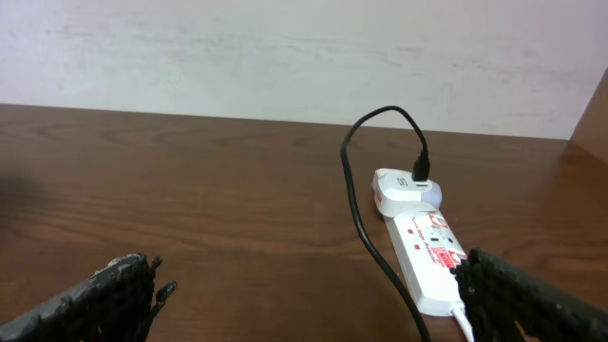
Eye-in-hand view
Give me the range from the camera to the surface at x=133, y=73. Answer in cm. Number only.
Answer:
57.3
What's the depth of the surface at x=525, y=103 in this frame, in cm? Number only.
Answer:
60.7
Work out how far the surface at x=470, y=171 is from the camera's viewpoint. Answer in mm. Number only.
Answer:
506
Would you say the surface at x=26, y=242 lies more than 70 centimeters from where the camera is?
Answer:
no
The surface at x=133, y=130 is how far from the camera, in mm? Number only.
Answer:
549
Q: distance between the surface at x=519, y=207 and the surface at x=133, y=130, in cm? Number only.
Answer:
63.0
